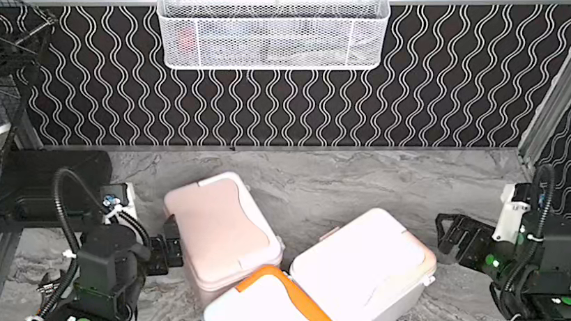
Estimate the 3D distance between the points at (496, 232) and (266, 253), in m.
0.35
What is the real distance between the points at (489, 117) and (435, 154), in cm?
14.5
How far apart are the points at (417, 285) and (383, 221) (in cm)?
12.6
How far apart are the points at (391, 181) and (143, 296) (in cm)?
60.2
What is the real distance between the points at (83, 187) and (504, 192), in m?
0.60
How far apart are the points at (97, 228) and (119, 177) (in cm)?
57.8
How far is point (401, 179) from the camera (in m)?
1.18
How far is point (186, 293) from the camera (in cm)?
99.5
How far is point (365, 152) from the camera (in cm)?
123.2
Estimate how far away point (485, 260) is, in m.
0.74
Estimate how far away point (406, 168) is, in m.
1.20
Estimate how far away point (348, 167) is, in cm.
120.3
